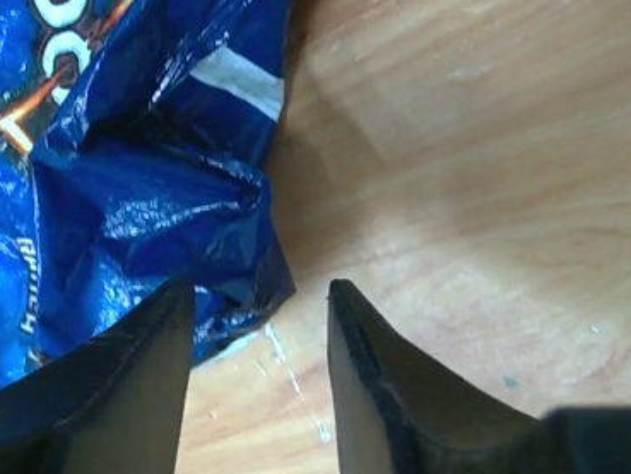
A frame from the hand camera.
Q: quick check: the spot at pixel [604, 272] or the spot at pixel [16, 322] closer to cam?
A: spot at pixel [604, 272]
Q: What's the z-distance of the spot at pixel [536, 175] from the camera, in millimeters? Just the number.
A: 145
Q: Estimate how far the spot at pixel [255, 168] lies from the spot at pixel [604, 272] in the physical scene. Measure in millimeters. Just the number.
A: 85
